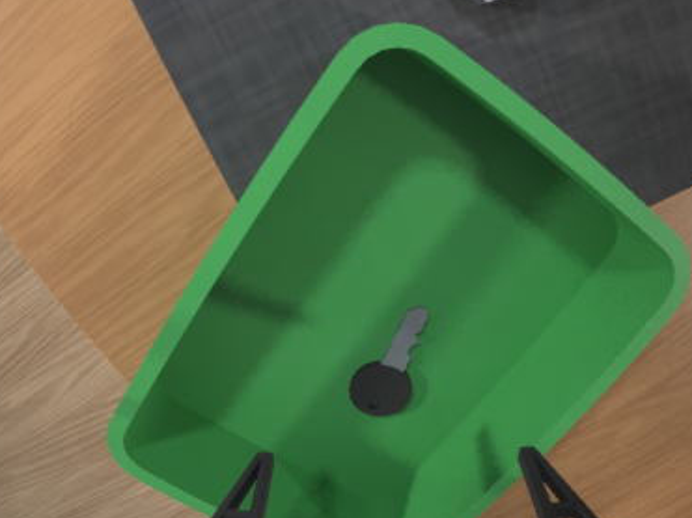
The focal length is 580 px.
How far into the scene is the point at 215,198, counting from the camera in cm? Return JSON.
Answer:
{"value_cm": 19.0}
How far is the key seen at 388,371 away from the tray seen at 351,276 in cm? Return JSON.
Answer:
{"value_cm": 3.8}
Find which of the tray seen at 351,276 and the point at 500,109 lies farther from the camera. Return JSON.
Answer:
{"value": "tray seen at 351,276"}
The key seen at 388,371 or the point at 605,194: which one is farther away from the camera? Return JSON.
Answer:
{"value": "key seen at 388,371"}
